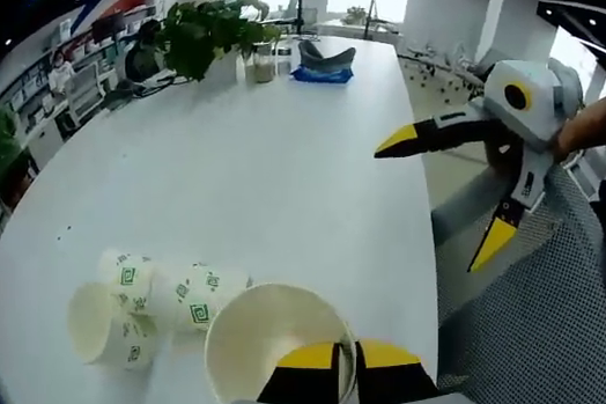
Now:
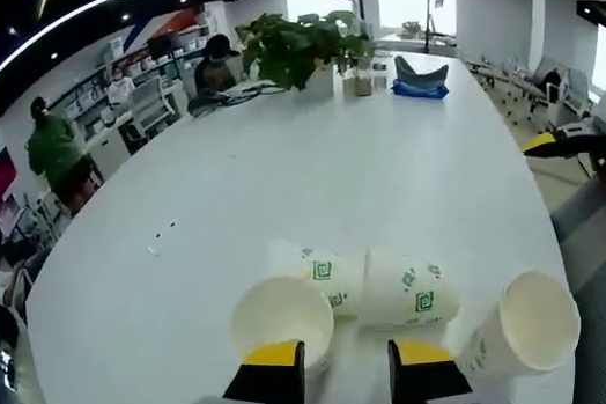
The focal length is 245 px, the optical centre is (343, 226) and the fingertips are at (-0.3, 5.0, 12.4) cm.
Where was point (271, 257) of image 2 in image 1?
[99, 263]
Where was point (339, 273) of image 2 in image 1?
[139, 279]
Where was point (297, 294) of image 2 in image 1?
[104, 299]
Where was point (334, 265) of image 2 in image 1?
[138, 271]
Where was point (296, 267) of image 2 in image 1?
[110, 273]
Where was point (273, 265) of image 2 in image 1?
[97, 271]
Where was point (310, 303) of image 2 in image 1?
[114, 308]
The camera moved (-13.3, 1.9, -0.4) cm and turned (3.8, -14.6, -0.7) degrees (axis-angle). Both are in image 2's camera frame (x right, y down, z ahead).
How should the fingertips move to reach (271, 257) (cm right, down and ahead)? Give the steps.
Match in image 1: (99, 263)
Lens distortion: too large to triangulate
Depth by eye ≈ 20.5 cm
Right of the camera ≈ -6.3 cm
Down from the camera ≈ 2.7 cm
Offset = (right, down, depth) - fingertips = (-6.3, 2.7, 20.5) - (-0.3, 5.0, 12.4) = (-6.0, -2.3, 8.1) cm
Between the fingers? no
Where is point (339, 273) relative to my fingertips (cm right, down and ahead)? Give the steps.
Match in image 1: (139, 279)
Lens distortion: too large to triangulate
Depth by eye ≈ 19.9 cm
Right of the camera = (x - centre x) * depth / focal length = (339 - 343) * 19.9 / 245 = -0.3 cm
Down from the camera = (y - centre y) * depth / focal length = (273 - 226) * 19.9 / 245 = 3.8 cm
Offset = (right, down, depth) - fingertips = (-0.3, 3.8, 19.9) - (-0.3, 5.0, 12.4) = (0.0, -1.2, 7.5) cm
Between the fingers? no
